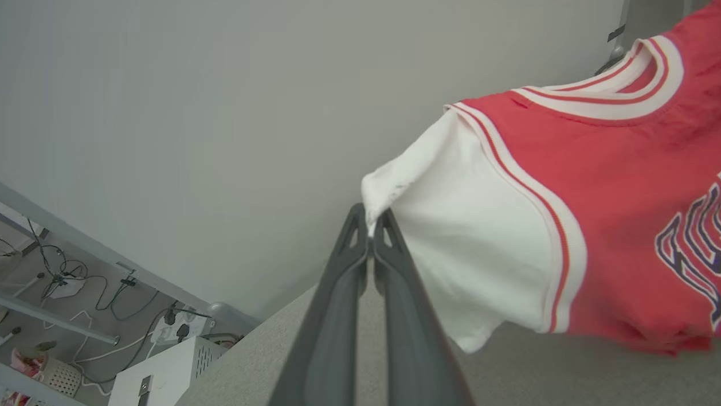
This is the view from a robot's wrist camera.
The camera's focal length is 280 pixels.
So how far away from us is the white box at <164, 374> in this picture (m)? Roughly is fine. 0.65
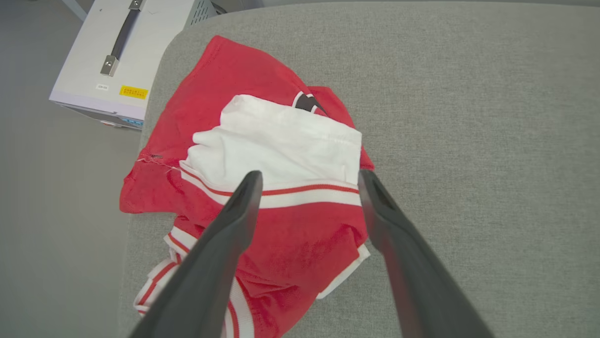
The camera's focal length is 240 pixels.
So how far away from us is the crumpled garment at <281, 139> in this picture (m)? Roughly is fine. 0.18
